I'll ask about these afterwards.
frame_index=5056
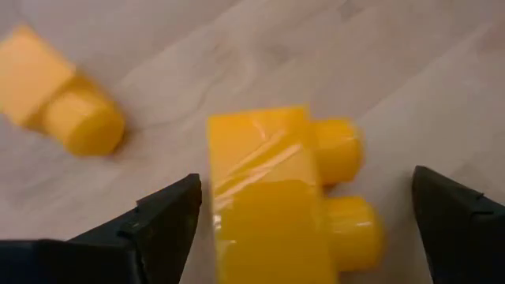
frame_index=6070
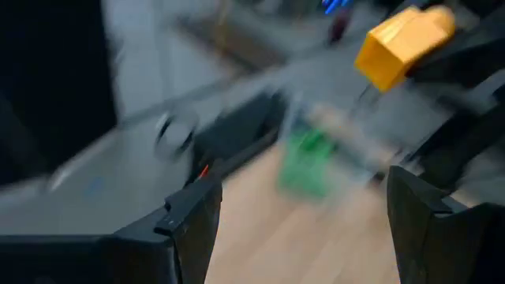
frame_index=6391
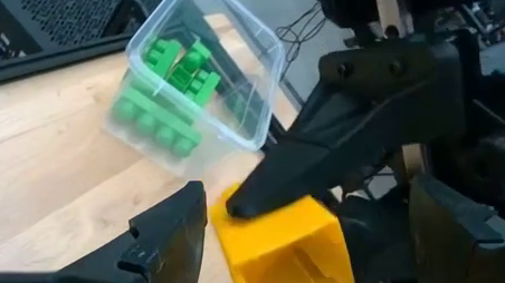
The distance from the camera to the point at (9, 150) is 381 mm.
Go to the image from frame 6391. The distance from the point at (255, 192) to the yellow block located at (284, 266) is 23 mm.
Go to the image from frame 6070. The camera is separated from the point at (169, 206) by 76 mm.
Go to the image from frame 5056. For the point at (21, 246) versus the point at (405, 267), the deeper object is the point at (405, 267).
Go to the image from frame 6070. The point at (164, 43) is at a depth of 2649 mm.
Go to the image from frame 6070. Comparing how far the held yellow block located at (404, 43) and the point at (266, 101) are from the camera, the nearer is the held yellow block located at (404, 43).
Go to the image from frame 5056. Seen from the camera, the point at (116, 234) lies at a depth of 62 mm.
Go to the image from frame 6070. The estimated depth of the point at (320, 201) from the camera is 602 mm.
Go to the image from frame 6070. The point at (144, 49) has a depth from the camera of 2483 mm.
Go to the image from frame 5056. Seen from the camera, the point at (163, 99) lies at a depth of 133 mm.
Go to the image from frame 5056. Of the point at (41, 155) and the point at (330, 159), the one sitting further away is the point at (41, 155).
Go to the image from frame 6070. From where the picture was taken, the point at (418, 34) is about 168 mm away.
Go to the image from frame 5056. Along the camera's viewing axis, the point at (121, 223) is 67 mm out.
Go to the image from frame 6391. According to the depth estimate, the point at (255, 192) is 111 mm from the camera.
